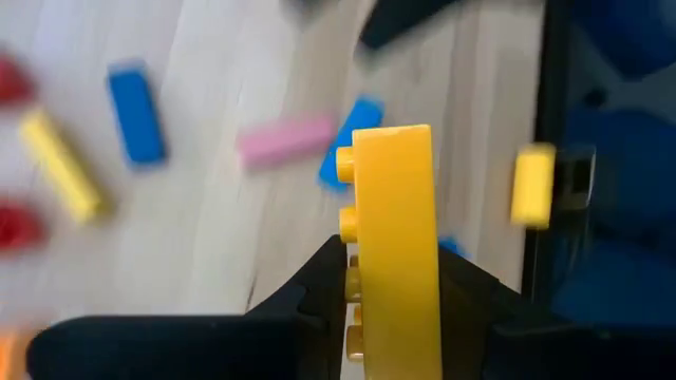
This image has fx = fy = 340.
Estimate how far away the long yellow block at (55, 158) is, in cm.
21.5
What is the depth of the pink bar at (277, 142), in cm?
25.9
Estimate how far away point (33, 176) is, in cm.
23.8
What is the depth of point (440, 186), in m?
0.30
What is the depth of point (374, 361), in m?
0.08
